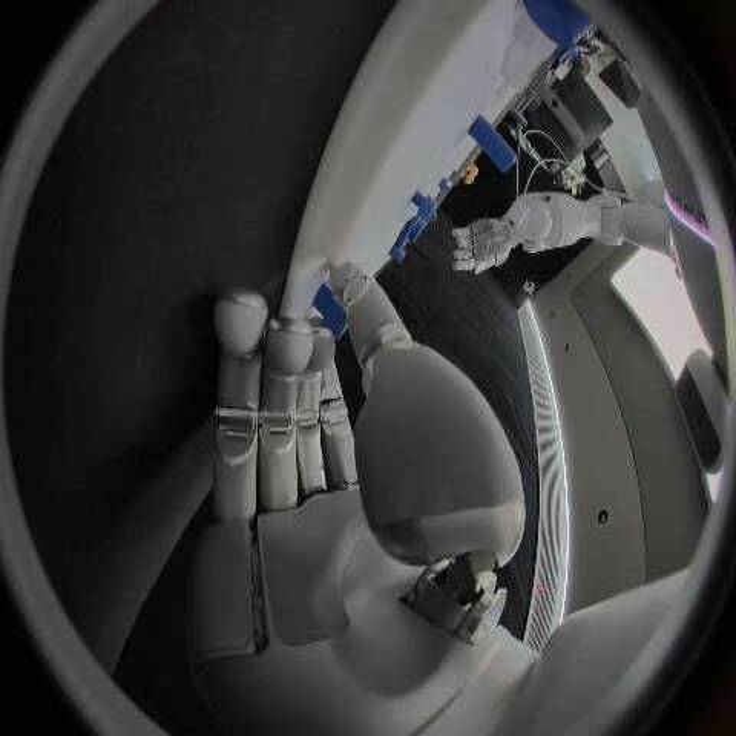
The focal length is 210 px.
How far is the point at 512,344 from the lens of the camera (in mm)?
1740

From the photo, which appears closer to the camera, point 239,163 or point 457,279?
point 239,163

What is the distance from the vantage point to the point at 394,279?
111.9 cm

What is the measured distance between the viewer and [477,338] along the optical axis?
4.466 ft

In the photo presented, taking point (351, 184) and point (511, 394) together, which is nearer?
point (351, 184)

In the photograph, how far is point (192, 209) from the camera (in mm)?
29

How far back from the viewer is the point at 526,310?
2.22m

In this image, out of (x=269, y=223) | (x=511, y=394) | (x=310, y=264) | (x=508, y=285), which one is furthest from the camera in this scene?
(x=508, y=285)

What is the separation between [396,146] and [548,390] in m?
2.43

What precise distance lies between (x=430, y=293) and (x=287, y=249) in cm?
130.6

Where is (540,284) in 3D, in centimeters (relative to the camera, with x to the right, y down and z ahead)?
(242.8, -90.8, 210.6)

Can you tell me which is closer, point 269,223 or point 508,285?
point 269,223

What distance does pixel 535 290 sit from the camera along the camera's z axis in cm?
216.1

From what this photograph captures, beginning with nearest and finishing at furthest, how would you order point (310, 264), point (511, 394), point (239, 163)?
1. point (239, 163)
2. point (310, 264)
3. point (511, 394)

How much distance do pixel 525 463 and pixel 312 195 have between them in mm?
1745

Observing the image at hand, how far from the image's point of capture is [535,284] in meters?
2.13

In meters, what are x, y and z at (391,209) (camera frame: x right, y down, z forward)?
(0.016, -0.067, 0.097)

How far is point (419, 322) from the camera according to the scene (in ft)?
3.55

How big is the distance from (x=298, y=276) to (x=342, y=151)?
4.8 centimetres

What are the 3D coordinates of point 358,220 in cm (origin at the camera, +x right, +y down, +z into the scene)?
(-0.1, -4.0, 6.4)

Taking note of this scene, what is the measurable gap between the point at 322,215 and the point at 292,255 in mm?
22

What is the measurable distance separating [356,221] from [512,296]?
10.206 feet

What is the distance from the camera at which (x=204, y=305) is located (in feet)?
0.17
